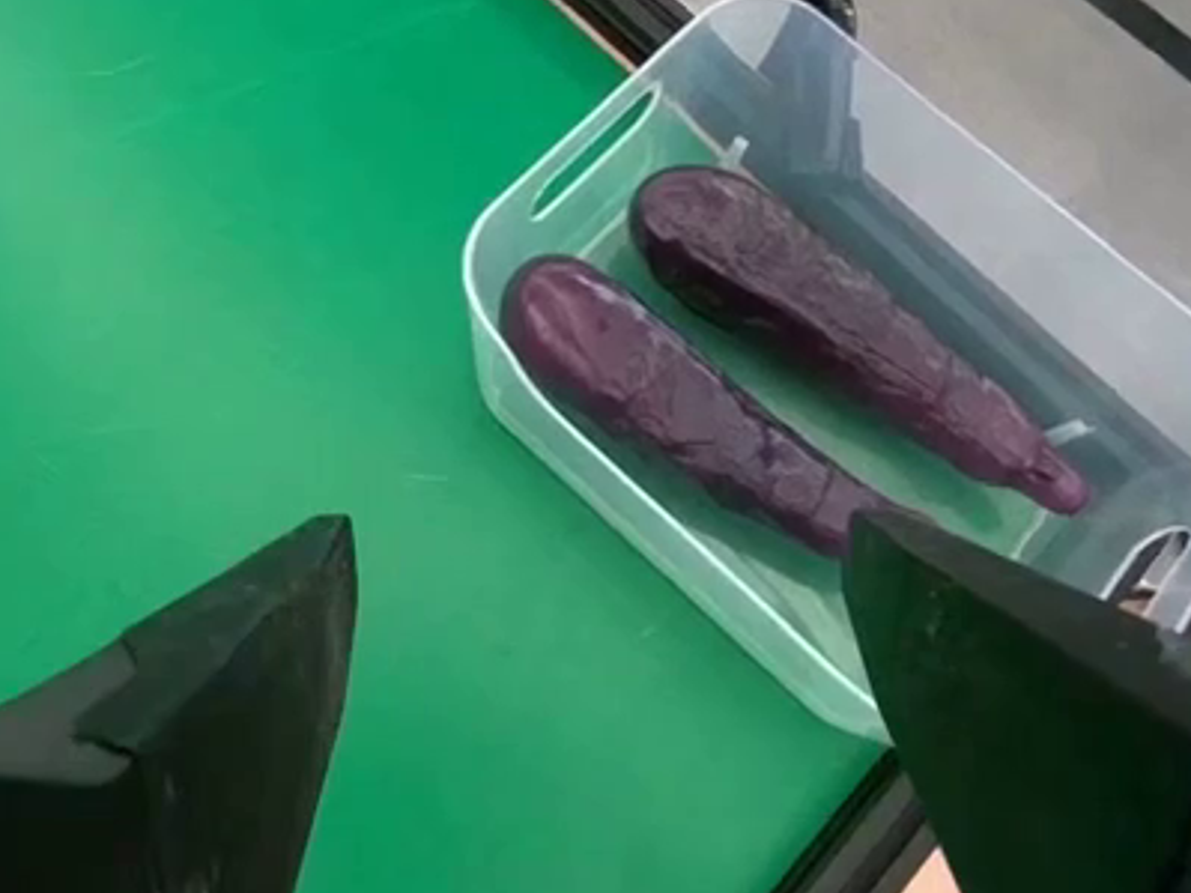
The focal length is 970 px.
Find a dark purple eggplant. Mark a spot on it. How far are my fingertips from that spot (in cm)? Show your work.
Where the fingertips would meet: pixel (586, 565), depth ~ 10.9 cm
Dark purple eggplant: pixel (744, 264), depth ~ 29.7 cm
Ahead = object depth - fingertip depth = 29.7 - 10.9 = 18.8 cm
Right of the fingertips ~ 6.7 cm
Down from the fingertips ~ -6.1 cm
Total distance = sqrt(ahead**2 + right**2 + down**2) = sqrt(18.8**2 + 6.7**2 + (-6.1)**2) = 20.9 cm
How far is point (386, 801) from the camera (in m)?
0.281
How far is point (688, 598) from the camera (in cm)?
30.5
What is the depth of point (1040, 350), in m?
0.309
